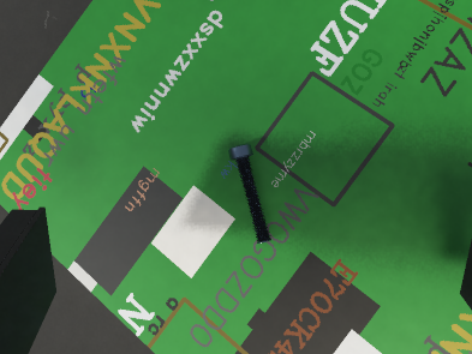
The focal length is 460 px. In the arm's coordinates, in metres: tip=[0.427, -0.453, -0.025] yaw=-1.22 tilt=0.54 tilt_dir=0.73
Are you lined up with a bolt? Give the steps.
Bolt: at (250, 190)
Where the gripper would land: (266, 241)
Gap right in the picture ≈ -0.003 m
Gap up in the picture ≈ 0.012 m
Picture right, in the arm's axes = (cos(yaw), sin(yaw)) = (cos(-1.22), sin(-1.22)) = (0.344, -0.939)
Picture up, in the arm's axes = (-sin(yaw), cos(yaw)) = (0.939, 0.344)
Move = gap right · picture right + gap up · picture up = -0.003 · (0.344, -0.939) + 0.012 · (0.939, 0.344) = (0.010, 0.007) m
Goal = tip + move = (0.427, -0.453) + (0.010, 0.007) = (0.437, -0.446) m
Length of the move = √(0.010² + 0.007²) = 0.012 m
Lined up (within 0.02 m)? 0.012 < 0.02, so yes
